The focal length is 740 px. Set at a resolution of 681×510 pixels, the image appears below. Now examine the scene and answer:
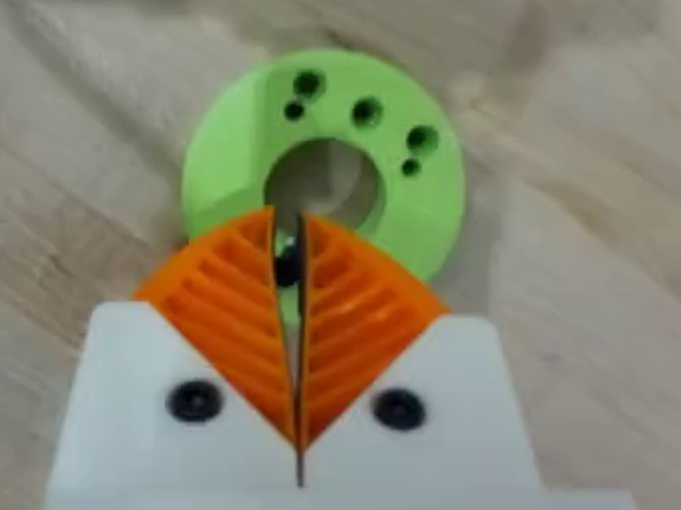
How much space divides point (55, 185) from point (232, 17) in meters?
0.08

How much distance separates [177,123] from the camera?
9.38 inches

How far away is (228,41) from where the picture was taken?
233 millimetres

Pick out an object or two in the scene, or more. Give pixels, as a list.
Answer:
- small dark screw [284, 264]

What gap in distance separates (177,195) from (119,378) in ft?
0.38

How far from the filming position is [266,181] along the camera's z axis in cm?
24.3

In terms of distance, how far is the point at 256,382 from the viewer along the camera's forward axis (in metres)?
0.15

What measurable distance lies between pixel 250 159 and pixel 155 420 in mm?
110

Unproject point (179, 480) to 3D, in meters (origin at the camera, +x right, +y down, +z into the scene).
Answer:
(-0.026, 0.037, 0.120)

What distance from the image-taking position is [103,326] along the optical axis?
15.2 cm

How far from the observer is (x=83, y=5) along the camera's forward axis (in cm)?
22.5

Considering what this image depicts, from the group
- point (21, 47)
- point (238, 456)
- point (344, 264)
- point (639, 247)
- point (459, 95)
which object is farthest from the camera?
point (639, 247)

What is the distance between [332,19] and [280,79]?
33 millimetres

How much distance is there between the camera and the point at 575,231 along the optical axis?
266 mm

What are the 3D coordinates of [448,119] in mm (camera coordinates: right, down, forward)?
(36, -46, 250)

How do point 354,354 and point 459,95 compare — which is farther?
point 459,95

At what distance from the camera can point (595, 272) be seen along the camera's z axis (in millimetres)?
272

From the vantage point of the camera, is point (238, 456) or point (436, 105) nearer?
point (238, 456)
